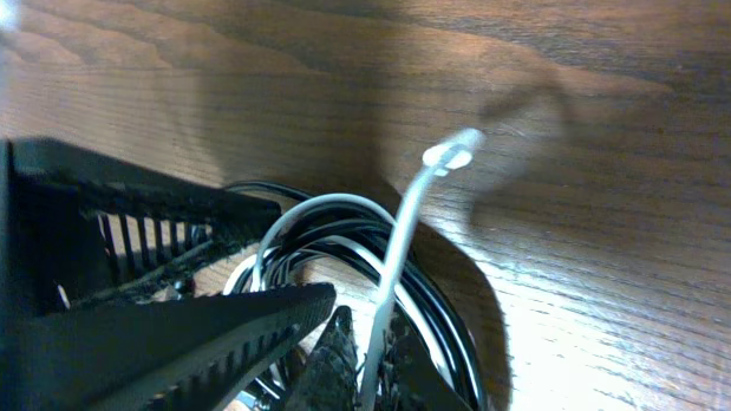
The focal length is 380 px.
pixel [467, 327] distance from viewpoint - 12.7 cm.
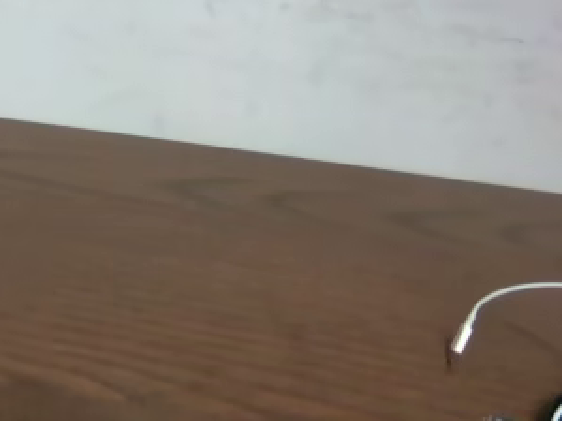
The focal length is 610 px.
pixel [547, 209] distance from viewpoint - 62.1 cm.
